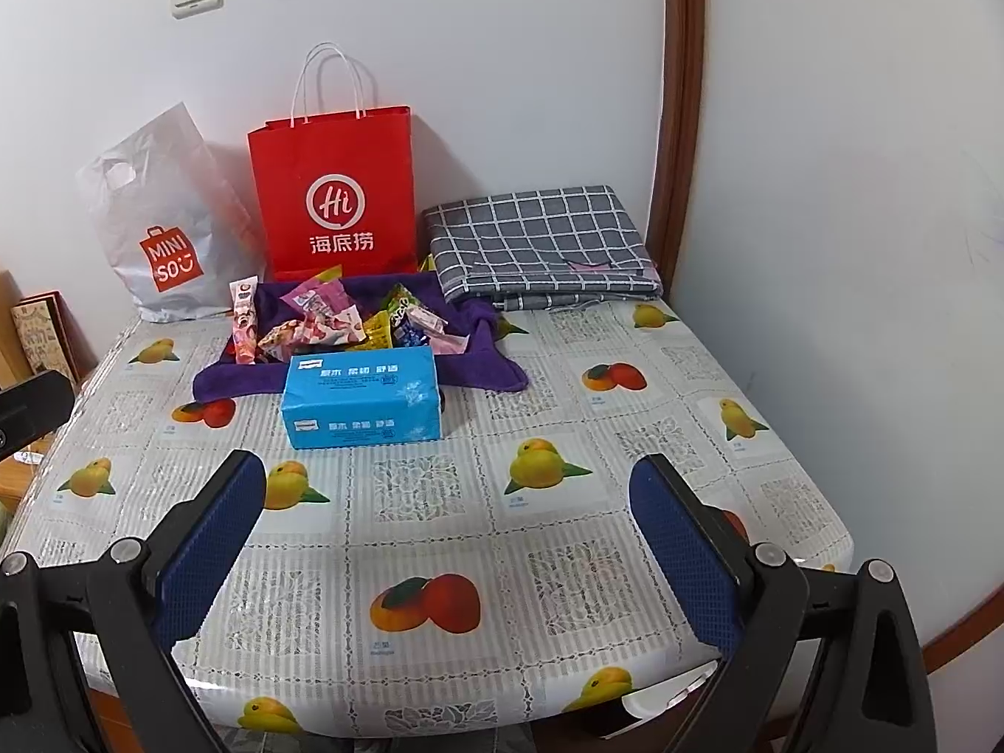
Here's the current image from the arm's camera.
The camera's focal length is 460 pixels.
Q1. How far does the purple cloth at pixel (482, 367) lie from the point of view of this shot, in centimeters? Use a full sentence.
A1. The estimated depth of the purple cloth at pixel (482, 367) from the camera is 51.0cm.

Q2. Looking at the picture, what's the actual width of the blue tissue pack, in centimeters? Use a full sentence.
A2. The real width of the blue tissue pack is roughly 9.7cm.

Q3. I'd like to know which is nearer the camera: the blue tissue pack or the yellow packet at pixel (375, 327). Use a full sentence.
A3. From the camera's viewpoint, the closer of the blue tissue pack and the yellow packet at pixel (375, 327) is the blue tissue pack.

